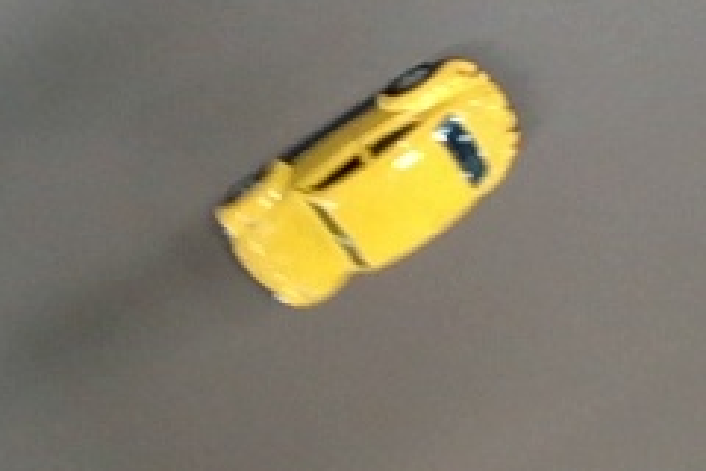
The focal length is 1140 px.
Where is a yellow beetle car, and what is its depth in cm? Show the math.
Location: (419, 151)
Edges: (244, 269), (505, 98)
Size in the image = sqrt((505 - 244)**2 + (269 - 98)**2) = 312 px
Actual size ~ 10.8 cm
Distance = focal length * actual size / size in the image = 1140 * 10.8 / 312 = 39.5 cm
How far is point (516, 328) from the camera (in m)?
0.43
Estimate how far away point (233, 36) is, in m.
0.39
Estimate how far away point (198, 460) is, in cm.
44.2
